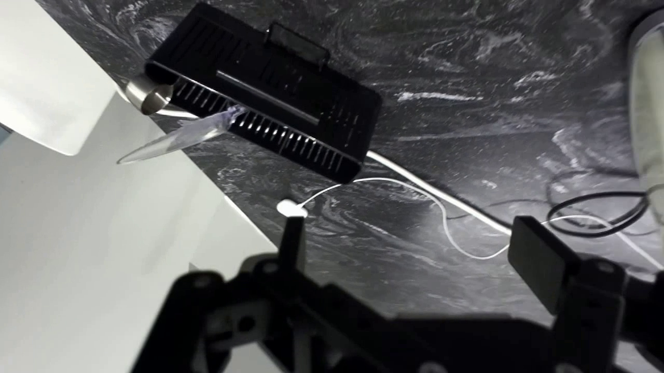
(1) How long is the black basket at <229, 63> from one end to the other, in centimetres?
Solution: about 25.2 centimetres
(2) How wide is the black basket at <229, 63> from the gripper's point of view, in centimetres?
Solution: about 13.8 centimetres
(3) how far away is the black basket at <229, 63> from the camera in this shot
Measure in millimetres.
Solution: about 423 millimetres
